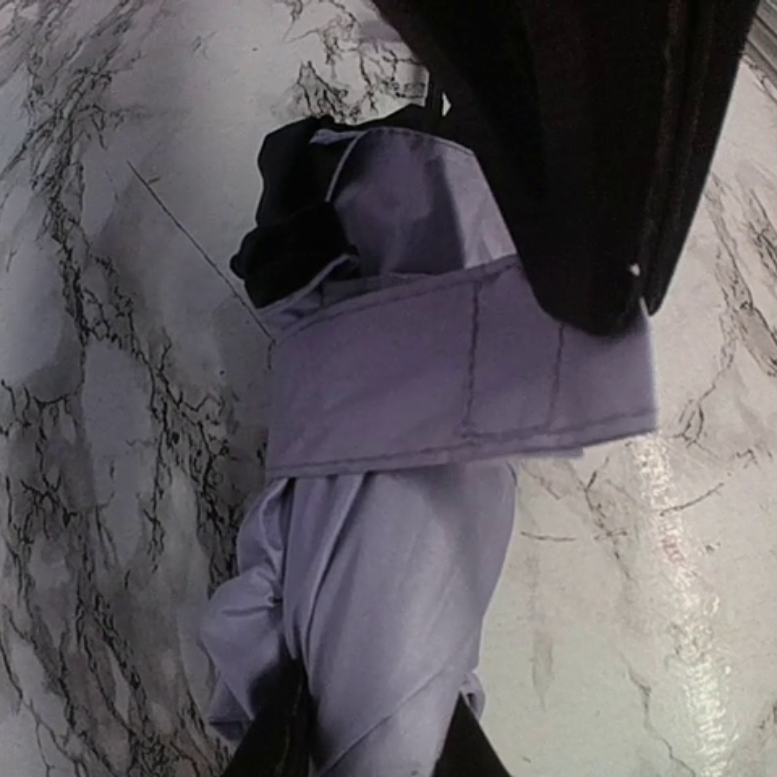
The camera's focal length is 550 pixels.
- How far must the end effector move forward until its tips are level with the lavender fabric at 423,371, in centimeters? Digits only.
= 1.2
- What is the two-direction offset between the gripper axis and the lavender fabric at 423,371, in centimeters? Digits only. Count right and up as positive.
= [0.8, 5.7]
